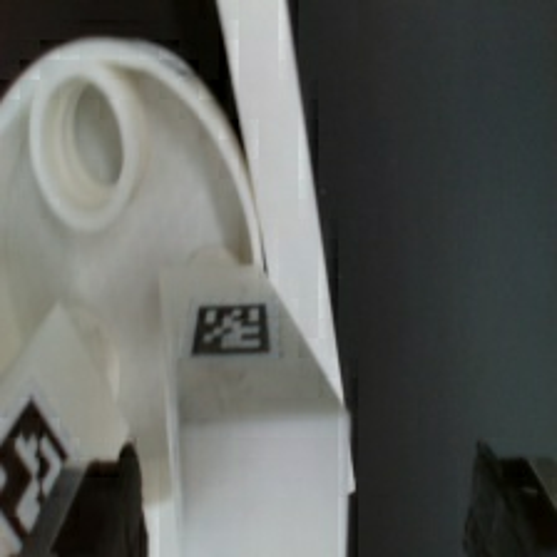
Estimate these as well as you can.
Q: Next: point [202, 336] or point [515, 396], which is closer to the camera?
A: point [202, 336]
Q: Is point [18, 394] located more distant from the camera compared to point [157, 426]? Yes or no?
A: No.
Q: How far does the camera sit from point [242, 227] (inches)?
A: 5.9
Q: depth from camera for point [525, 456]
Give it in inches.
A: 8.1
